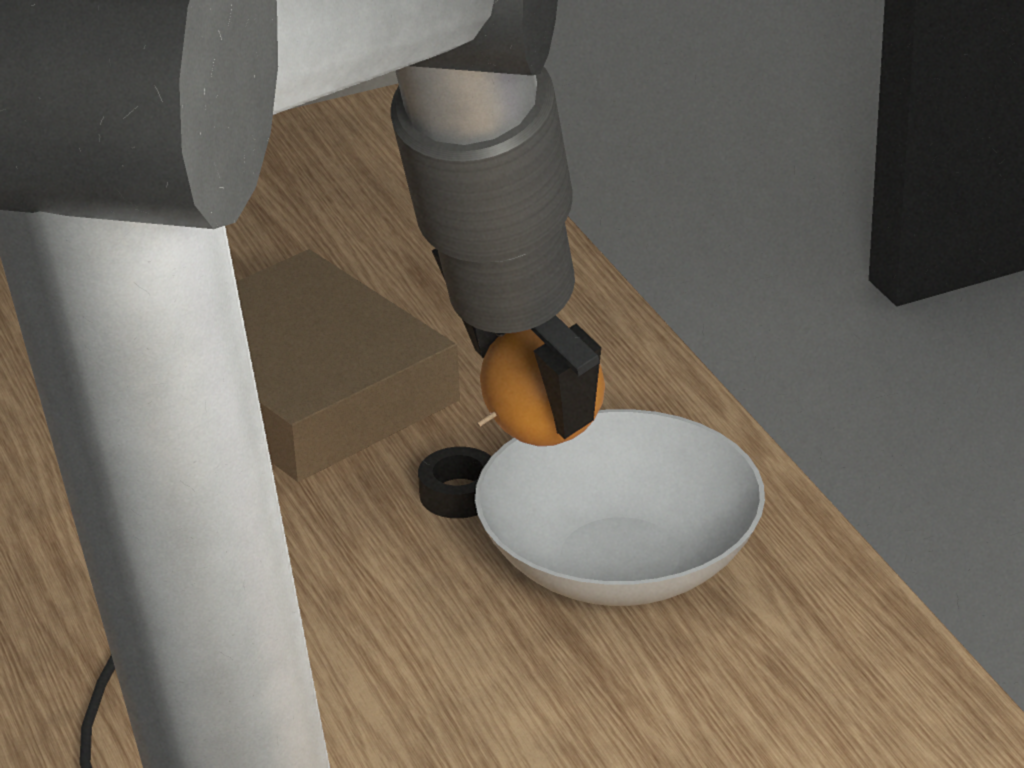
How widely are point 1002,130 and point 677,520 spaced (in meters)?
1.654

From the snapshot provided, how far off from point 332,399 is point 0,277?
1.141 ft

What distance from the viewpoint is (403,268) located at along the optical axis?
1.848 m

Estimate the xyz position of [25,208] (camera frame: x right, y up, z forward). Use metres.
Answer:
(-0.120, 0.043, 0.633)

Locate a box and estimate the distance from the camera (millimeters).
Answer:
(337, 363), 1669 millimeters

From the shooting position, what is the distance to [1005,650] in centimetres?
266.4

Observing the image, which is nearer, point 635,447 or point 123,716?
point 123,716

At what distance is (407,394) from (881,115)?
1556 mm

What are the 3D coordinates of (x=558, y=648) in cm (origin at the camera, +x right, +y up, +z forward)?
(2.7, -15.5, 150.1)

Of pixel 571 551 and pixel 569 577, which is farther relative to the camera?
pixel 571 551

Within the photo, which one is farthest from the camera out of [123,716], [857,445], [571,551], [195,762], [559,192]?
[857,445]

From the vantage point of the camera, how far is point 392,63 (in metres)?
0.895

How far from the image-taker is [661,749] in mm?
1428

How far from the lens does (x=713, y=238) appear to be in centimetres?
334.9

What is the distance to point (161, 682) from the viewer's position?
2.508 feet

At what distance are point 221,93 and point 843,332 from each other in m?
2.582

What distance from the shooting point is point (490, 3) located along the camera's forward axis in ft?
3.374

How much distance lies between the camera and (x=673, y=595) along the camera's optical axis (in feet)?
4.917
